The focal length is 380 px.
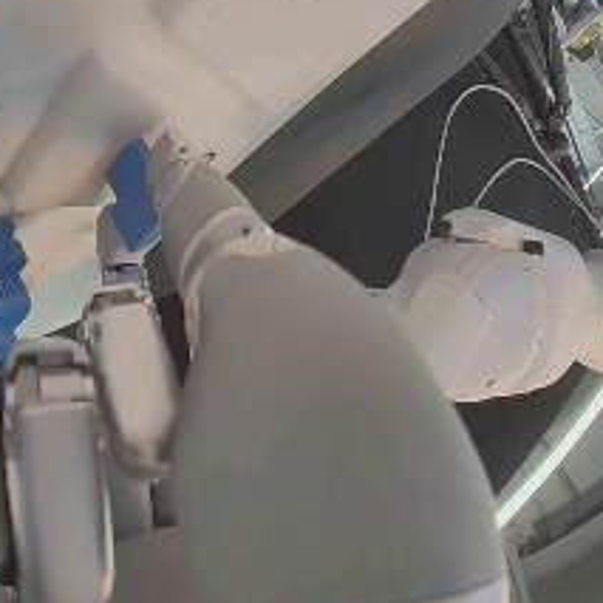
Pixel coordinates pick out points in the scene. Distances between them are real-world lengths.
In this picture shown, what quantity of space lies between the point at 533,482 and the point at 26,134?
2.730m

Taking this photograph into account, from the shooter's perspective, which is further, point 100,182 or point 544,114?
point 544,114

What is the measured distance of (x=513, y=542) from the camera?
2276mm

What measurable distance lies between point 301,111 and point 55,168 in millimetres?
173

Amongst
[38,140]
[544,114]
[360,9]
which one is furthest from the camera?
[544,114]

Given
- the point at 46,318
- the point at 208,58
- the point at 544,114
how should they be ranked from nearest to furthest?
the point at 208,58 → the point at 46,318 → the point at 544,114

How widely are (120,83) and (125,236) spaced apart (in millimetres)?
44

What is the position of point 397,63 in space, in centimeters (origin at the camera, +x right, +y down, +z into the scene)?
(8.5, -15.4, 29.2)

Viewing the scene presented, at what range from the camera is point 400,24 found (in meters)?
0.204

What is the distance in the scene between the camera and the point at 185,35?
0.090m

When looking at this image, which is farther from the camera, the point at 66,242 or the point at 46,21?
the point at 66,242

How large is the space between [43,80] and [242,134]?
125 millimetres

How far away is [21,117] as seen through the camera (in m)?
0.076

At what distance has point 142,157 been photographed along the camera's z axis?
0.383 ft

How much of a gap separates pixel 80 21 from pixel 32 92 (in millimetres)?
20

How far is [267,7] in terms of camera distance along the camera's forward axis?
0.104 metres

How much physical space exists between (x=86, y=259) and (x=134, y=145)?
0.110 m

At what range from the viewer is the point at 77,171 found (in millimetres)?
107

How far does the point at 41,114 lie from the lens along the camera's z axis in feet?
0.267

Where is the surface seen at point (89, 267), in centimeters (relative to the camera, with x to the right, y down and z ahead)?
(-13.2, -1.7, 21.3)

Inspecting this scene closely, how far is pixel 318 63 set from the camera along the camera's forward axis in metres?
0.175

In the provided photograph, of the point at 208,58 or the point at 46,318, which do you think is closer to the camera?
the point at 208,58

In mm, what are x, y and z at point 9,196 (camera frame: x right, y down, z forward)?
(-87, -26, 91)
